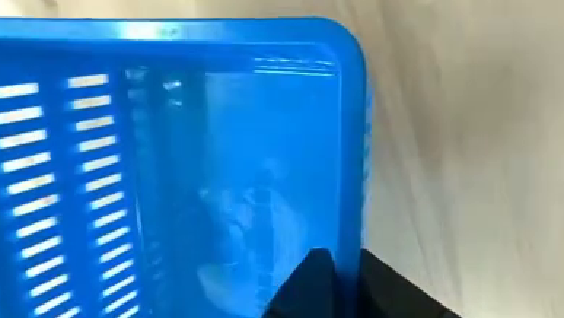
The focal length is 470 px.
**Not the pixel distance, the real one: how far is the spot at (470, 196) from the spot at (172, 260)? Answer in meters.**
Close to 0.118 m.

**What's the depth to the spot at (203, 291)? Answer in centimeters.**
It's roughly 18.5 cm from the lens.

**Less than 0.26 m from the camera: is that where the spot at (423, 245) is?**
Yep

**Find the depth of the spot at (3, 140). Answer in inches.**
Roughly 5.4 in.

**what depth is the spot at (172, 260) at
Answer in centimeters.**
Its depth is about 18.5 cm.

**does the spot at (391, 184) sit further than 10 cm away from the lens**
Yep

